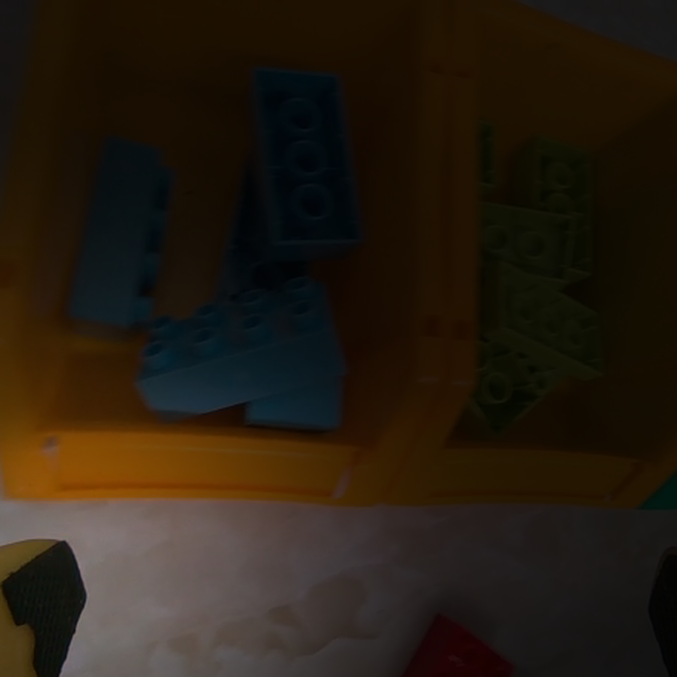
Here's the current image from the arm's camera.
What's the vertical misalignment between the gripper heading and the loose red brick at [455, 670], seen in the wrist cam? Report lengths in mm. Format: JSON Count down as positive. {"down_mm": 132}
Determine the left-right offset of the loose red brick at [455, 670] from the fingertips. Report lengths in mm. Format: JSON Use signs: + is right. {"right_mm": 36}
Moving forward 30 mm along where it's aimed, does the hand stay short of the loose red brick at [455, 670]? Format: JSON {"estimate": true}
